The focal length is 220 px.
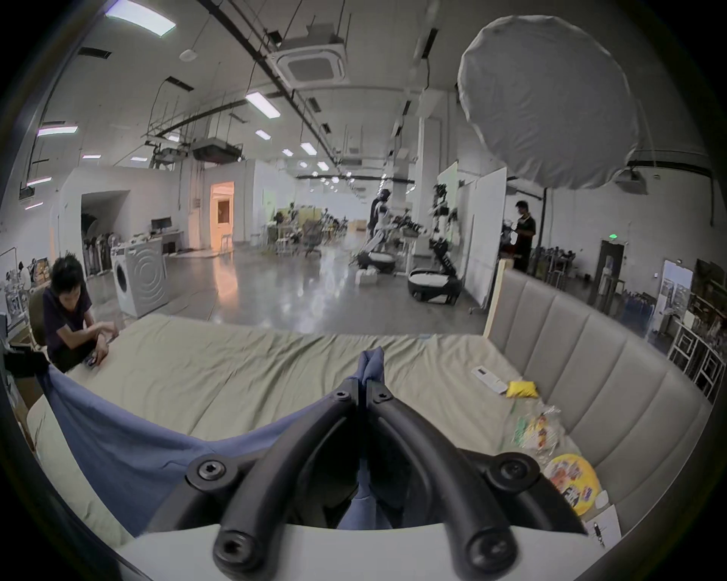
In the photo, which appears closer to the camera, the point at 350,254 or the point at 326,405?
the point at 326,405

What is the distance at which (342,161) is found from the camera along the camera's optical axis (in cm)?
657.5

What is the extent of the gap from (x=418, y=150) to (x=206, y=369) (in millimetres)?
6402

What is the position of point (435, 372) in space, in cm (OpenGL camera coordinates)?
(26.1, -29.7, -71.7)

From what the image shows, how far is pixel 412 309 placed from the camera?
2525mm

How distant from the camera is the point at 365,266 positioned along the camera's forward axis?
12.814 feet

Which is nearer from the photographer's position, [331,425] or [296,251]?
[331,425]

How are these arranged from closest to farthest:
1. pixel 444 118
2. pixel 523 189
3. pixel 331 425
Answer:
pixel 331 425, pixel 444 118, pixel 523 189

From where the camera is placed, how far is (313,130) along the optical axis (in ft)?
16.38

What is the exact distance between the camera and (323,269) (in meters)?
4.19

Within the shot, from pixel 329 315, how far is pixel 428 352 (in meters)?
1.65

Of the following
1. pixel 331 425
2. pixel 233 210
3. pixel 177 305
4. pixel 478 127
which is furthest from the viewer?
pixel 233 210

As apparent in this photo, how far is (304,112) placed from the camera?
4.49 m

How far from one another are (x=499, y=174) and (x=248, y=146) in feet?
24.52

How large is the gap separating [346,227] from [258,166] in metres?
3.67

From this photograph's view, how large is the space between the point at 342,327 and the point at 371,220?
2.62 metres

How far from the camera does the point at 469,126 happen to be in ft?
15.80

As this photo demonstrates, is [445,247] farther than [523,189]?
No

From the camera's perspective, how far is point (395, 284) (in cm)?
351.2

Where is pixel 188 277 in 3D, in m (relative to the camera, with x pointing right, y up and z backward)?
(-3.473, 0.268, -3.346)

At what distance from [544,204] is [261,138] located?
7.85 metres

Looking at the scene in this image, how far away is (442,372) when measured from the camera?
0.71m

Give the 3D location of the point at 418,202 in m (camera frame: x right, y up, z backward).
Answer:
(1.440, 2.339, -5.269)
